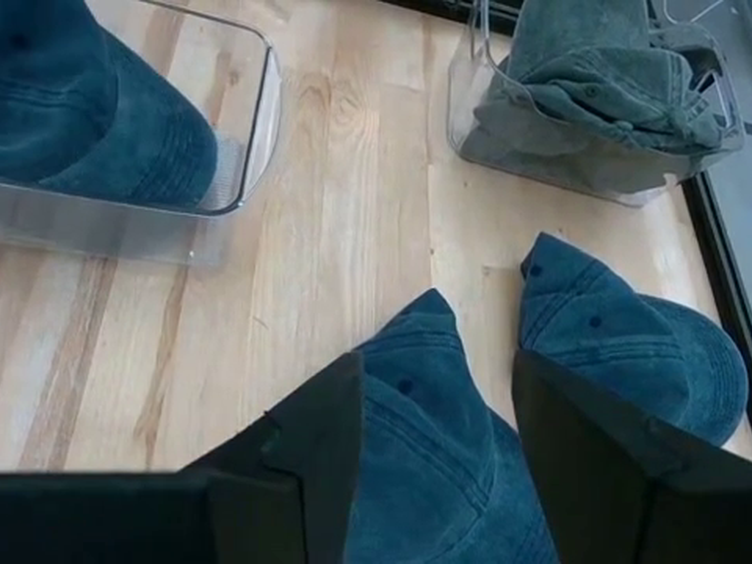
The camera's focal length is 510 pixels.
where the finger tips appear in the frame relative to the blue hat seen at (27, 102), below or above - below
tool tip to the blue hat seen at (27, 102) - 31.2 centimeters
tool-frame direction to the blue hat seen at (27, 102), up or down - up
